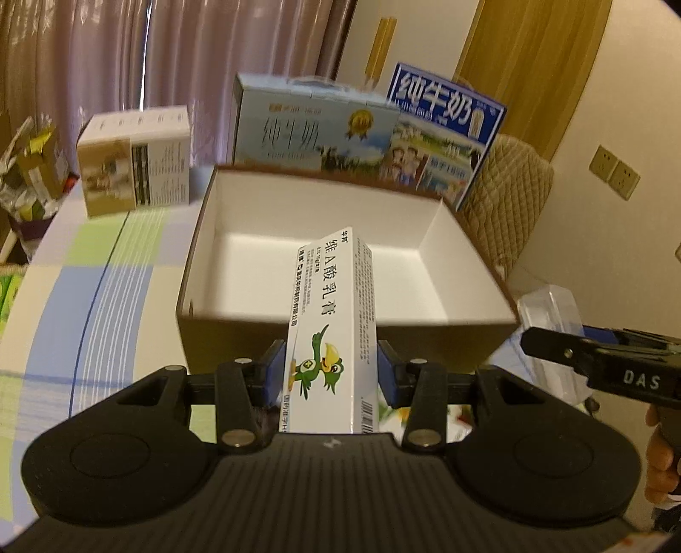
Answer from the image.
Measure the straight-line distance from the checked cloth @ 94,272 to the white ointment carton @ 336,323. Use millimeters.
Looks like 382 mm.

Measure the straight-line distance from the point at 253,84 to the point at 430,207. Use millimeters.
Looks like 331 mm.

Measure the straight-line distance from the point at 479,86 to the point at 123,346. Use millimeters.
Looks like 846 mm.

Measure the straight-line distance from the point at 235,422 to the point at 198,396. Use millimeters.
Looks like 31 mm.

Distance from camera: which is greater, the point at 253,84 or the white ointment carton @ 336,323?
The point at 253,84, it's more distant.

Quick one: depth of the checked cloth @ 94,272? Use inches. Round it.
The checked cloth @ 94,272 sits about 13 in away.

